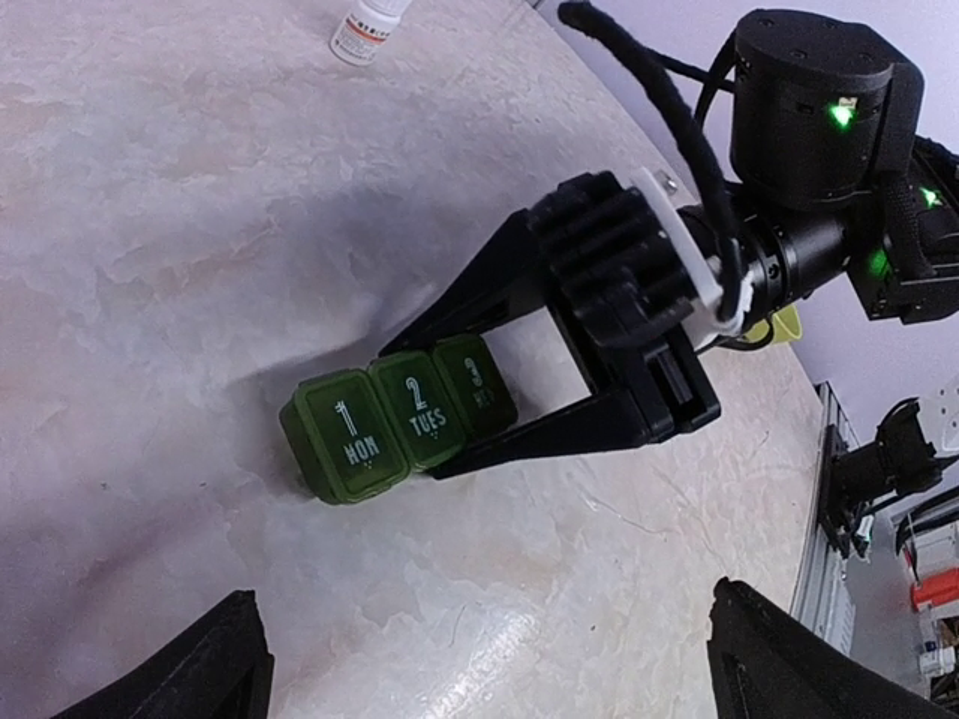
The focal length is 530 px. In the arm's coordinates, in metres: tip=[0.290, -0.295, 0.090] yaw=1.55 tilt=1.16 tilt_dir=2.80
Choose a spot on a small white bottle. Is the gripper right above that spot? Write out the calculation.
Small white bottle: pixel (370, 21)
Going straight down, the gripper lands at: (335, 639)
Gap right in the picture ≈ -0.051 m (measured in the arm's xy plane; from this camera angle, the point appears right of the landing spot)
Gap up in the picture ≈ 0.317 m
Picture right, in the arm's axes = (cos(yaw), sin(yaw)) = (cos(1.55), sin(1.55)) = (0.021, 1.000)
Picture up, in the arm's axes = (-sin(yaw), cos(yaw)) = (-1.000, 0.021)
Move = gap right * picture right + gap up * picture up = -0.051 * (0.021, 1.000) + 0.317 * (-1.000, 0.021) = (-0.318, -0.044) m
New position = tip + move = (0.290, -0.295) + (-0.318, -0.044) = (-0.028, -0.339) m
Distance to move = sqrt((-0.318)^2 + (-0.044)^2) = 0.321 m
Lined up (within 0.02 m)? 0.321 >= 0.02, so no
